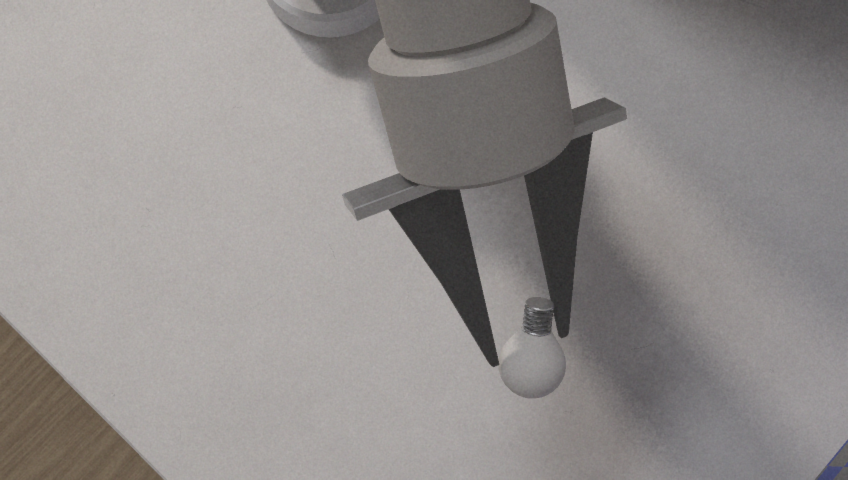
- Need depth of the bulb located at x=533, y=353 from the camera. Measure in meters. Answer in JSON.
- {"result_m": 0.447}
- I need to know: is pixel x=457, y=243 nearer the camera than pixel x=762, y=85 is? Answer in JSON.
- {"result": true}
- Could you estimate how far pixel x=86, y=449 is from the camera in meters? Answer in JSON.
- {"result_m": 1.406}
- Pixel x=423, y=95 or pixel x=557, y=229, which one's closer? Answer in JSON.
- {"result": "pixel x=423, y=95"}
